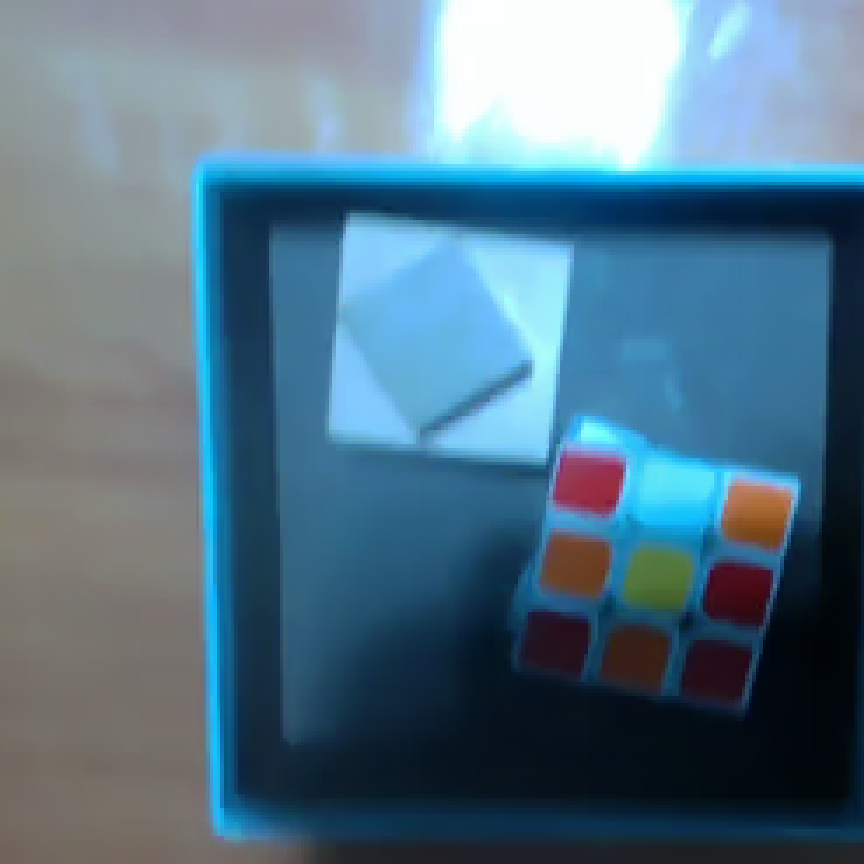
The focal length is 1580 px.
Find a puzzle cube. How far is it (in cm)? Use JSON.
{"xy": [652, 582], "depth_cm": 35.1}
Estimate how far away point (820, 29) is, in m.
0.392
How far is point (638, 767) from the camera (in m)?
0.423
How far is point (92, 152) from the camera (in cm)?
39.0
